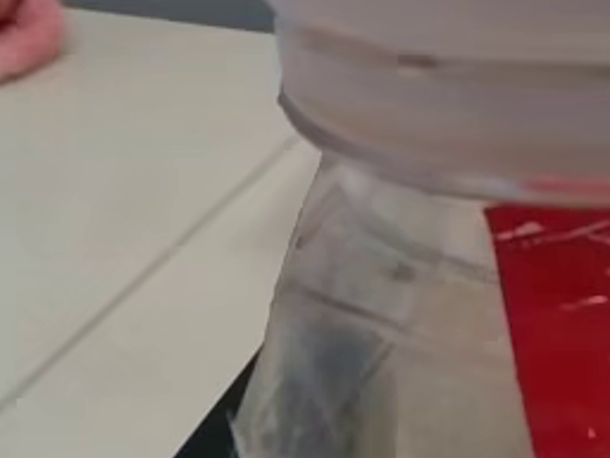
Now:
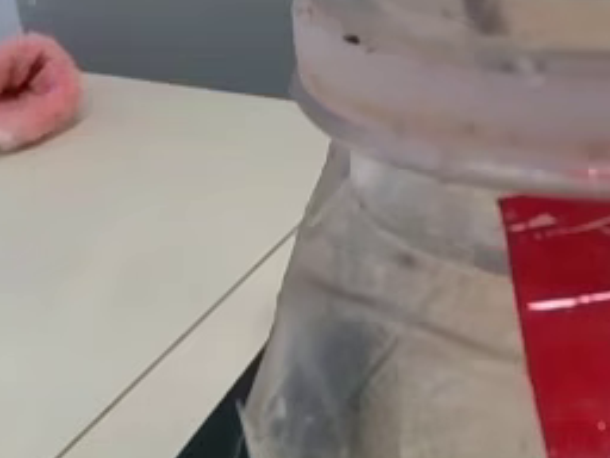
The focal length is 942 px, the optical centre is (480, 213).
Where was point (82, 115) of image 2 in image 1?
[66, 49]
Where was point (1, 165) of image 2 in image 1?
out of view
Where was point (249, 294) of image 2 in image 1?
[229, 219]
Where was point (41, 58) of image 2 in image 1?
out of view
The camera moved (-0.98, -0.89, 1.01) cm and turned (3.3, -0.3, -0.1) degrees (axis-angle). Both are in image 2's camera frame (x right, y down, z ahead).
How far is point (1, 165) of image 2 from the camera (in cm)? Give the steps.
Same point in image 1: out of view, so can't triangulate
Depth ≈ 55.4 cm
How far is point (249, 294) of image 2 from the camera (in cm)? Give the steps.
Same point in image 1: (229, 219)
Lens distortion: small
Corrected for the turn = (229, 219) rotated by (-3.3, 0.3, 0.1) degrees = (234, 273)
Disparity in y = 273 − 294 = -21 px
Pixels from centre = 273 − 213 = 60 px
Depth = (focal length × move down − pixels from centre × move ahead) / disparity = (942 × (-0.89) − 60 × 1.01) / (-21) = (-838.38 − 60.6) / (-21) = -898.98 / (-21) = 42.8 cm
